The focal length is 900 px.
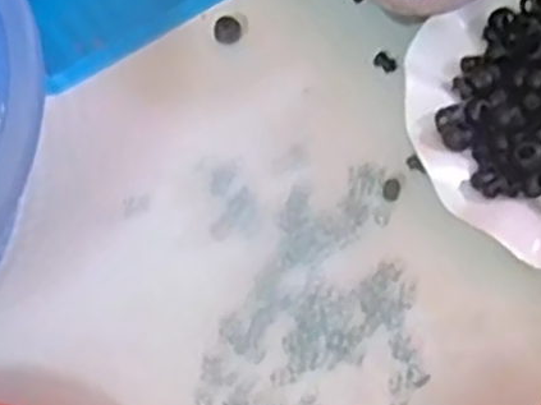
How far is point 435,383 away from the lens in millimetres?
427

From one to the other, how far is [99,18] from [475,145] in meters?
0.237

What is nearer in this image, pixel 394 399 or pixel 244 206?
pixel 394 399

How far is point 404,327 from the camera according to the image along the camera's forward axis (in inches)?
17.22

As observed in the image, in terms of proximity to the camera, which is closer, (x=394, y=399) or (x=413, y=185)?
(x=394, y=399)

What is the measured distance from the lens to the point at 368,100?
49.3cm

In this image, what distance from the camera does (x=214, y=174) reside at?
47.7 centimetres

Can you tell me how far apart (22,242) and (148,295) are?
2.85 inches

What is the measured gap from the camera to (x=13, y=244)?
1.510 feet

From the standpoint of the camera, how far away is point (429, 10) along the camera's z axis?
466 mm

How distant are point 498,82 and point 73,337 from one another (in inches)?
9.99

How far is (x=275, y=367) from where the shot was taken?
430 millimetres

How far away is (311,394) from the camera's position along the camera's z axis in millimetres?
424

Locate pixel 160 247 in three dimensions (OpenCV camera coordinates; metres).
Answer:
(-0.056, 0.023, 0.461)

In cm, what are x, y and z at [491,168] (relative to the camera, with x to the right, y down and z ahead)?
(11.1, -1.7, 45.6)

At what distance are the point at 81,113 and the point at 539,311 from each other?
260 millimetres

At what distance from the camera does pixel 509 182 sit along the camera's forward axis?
454 mm

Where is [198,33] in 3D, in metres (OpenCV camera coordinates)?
(-0.040, -0.095, 0.513)

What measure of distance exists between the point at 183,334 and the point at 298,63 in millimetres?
168

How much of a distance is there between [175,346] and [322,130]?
0.141 meters
